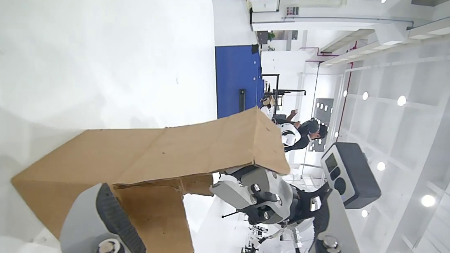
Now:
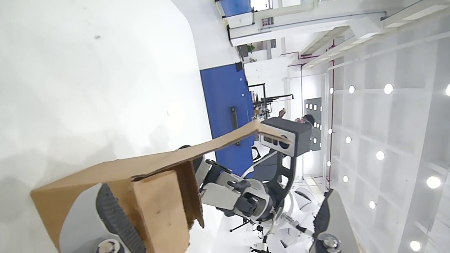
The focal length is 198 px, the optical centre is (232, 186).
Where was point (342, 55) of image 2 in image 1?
[362, 59]
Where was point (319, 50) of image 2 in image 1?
[339, 50]
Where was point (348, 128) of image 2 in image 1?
[355, 134]
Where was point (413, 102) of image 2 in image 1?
[424, 119]
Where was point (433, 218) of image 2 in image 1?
[421, 235]
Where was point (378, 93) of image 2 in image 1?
[391, 103]
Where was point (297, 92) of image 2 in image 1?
[310, 89]
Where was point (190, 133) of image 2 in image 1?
[195, 110]
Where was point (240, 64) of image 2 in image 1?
[257, 46]
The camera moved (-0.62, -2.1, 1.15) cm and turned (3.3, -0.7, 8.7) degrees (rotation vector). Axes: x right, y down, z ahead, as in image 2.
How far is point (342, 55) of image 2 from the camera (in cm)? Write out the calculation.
In image 1: (362, 59)
Lens distortion: too large to triangulate
Estimated depth ≈ 596.5 cm
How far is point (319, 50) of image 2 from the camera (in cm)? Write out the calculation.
In image 1: (339, 50)
Lens distortion: too large to triangulate
Estimated depth ≈ 645.5 cm
